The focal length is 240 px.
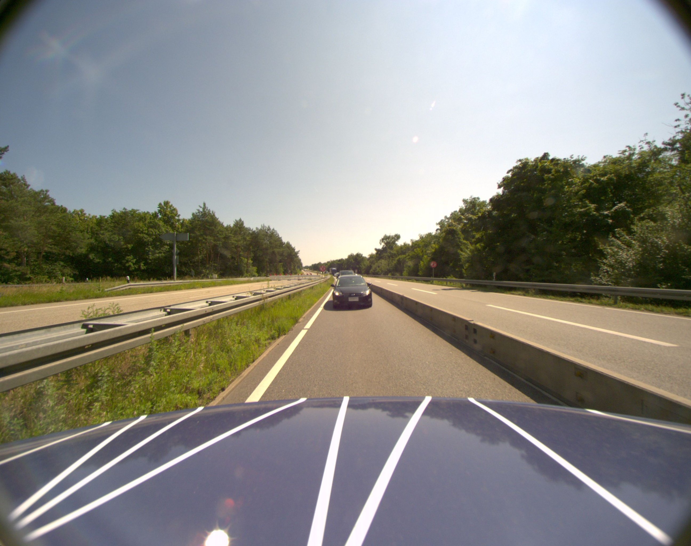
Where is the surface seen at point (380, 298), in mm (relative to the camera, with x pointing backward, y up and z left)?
(-15287, -1446, -2113)

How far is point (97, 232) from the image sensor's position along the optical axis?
39663 mm

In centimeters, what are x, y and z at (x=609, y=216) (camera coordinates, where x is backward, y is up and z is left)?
(-1867, 453, -2023)

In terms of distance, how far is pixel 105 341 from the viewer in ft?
9.82

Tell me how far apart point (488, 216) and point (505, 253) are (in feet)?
12.3

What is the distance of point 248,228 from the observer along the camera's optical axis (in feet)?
202

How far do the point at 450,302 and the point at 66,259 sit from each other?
58142mm

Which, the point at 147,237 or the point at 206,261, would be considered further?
the point at 206,261

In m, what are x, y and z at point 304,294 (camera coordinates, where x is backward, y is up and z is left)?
(-14.30, -1.13, 2.52)

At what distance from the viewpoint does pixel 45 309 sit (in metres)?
10.5

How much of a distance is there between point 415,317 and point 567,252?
16.9m

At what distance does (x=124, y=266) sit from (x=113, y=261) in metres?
1.65

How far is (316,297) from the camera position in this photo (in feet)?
49.5

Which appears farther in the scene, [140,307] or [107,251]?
[107,251]

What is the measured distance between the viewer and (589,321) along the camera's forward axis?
754 cm

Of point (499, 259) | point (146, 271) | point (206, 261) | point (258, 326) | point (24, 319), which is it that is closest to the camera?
point (258, 326)

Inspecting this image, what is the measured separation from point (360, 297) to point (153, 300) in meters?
11.6

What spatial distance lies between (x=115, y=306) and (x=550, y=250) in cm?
2654

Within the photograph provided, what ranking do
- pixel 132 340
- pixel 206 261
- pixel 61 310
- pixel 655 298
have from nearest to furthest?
pixel 132 340 → pixel 655 298 → pixel 61 310 → pixel 206 261

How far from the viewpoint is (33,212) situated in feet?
100

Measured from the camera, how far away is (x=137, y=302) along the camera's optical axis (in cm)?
1252

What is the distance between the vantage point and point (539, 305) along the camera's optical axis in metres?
10.8
